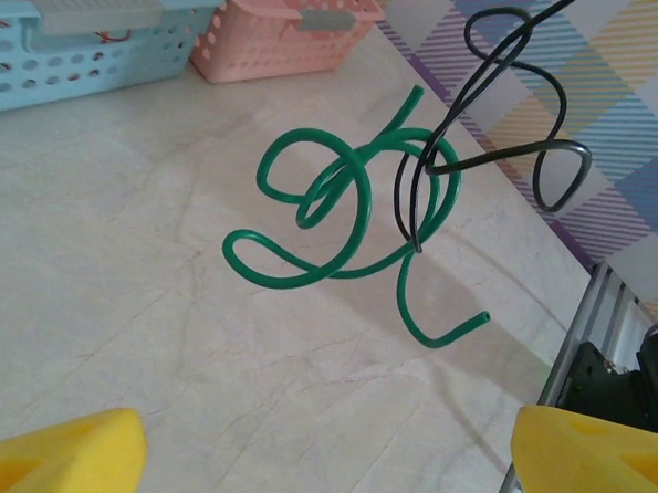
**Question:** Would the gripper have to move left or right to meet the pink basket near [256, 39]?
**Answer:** left

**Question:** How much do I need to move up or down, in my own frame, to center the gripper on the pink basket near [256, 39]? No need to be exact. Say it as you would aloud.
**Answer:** up: three inches

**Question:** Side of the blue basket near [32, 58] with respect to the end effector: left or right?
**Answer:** left

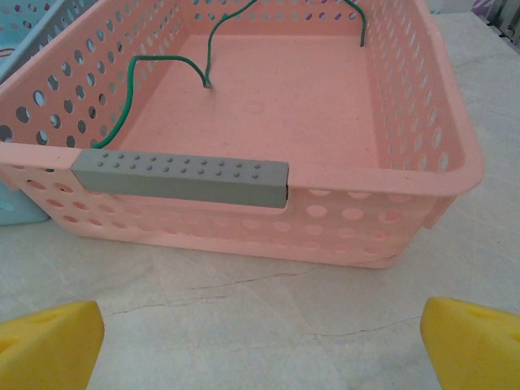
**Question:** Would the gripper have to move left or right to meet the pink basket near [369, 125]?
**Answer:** right

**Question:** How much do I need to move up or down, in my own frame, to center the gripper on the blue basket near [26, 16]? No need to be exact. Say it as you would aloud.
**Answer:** up: four inches

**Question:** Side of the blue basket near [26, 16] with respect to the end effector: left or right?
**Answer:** left

